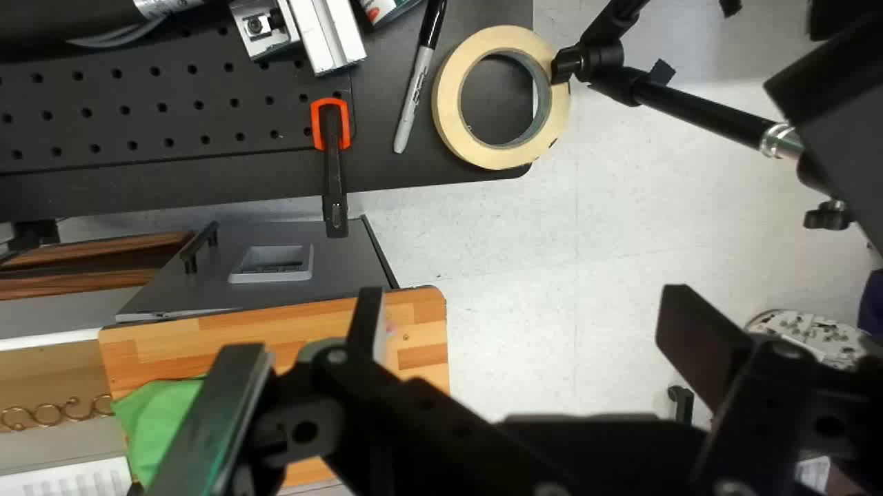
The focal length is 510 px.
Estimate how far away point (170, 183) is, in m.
0.538
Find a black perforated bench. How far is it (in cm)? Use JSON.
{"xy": [207, 172], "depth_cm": 54.1}
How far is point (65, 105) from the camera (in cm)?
49.4
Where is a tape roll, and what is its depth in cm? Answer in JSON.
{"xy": [451, 104], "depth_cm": 54.8}
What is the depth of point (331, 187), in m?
0.535
